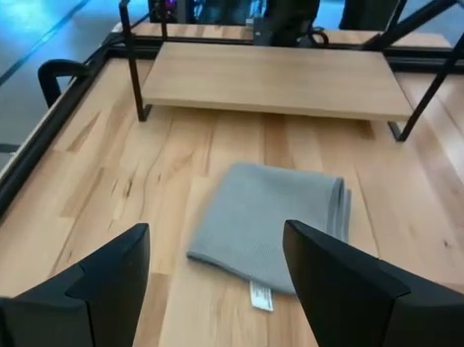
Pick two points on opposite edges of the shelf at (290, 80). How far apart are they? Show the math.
Physical size: about 40.0 cm
Edges: (150, 70), (400, 88)
Size in the image = sqrt((400 - 150)^2 + (88 - 70)^2) = 251 px
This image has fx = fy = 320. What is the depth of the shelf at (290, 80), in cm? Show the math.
Depth = focal length * physical size / size in the image = 320 * 40.0 / 251 = 51.0 cm
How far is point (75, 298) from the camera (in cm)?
5.9
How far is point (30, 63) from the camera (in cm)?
247.6
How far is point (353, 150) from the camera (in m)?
0.463
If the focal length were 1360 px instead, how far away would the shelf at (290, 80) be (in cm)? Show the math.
Depth = focal length * physical size / size in the image = 1360 * 40.0 / 251 = 216.7 cm
